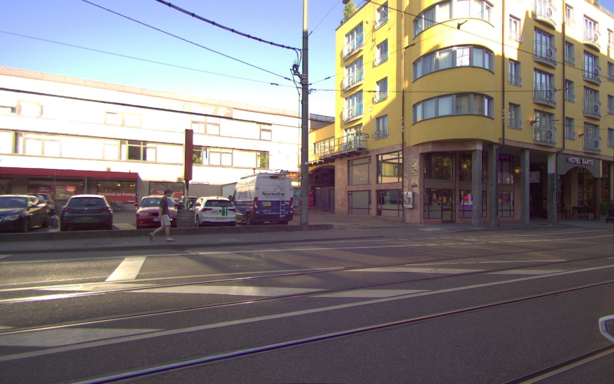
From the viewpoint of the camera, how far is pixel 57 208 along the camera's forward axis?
24.3 m

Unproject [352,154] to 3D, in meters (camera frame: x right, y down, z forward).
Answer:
(3.46, -3.06, 25.04)

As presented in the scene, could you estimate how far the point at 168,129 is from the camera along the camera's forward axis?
99.6 ft

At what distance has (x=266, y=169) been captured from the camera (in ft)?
115

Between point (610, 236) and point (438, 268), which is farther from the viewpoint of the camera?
point (610, 236)

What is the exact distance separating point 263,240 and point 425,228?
35.3ft

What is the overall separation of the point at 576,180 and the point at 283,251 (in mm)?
36269

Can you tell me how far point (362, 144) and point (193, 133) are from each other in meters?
17.2

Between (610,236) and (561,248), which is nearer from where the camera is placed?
(561,248)

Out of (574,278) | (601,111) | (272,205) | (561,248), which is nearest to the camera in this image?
(574,278)

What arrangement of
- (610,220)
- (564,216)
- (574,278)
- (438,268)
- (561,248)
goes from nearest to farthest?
(574,278), (438,268), (561,248), (610,220), (564,216)

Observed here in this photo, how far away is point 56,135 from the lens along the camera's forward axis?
2598cm

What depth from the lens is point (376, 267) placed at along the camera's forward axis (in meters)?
8.98

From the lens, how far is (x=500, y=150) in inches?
881

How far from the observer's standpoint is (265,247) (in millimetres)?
12916

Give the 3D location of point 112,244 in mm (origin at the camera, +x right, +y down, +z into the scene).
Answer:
(-8334, 2057, 13309)

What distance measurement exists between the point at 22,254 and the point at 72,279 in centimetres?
386

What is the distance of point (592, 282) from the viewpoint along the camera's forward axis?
665 centimetres

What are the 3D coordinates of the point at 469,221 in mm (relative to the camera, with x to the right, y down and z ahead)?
(11571, 1917, 22737)

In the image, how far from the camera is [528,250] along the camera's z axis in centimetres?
1125

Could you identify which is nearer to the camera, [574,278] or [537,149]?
[574,278]

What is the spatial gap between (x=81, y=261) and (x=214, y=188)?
21.6 m

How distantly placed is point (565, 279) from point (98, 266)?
12.5 m
